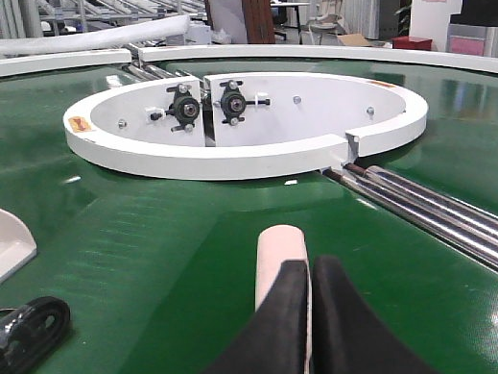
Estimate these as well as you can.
forward gap from the jaw tips along the gripper's pointing direction to the green conveyor:
301 mm
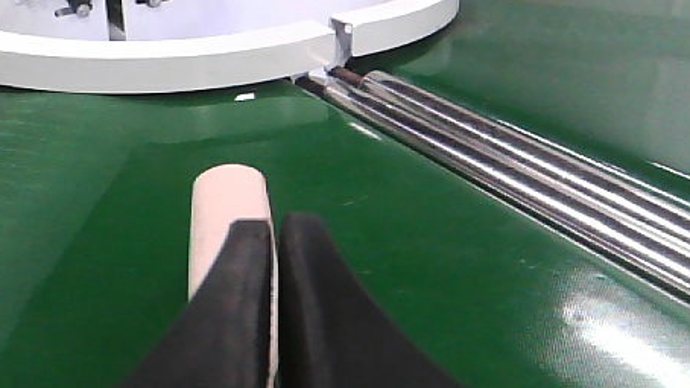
forward gap from the jaw tips along the gripper's pointing direction to the green conveyor:
300 mm
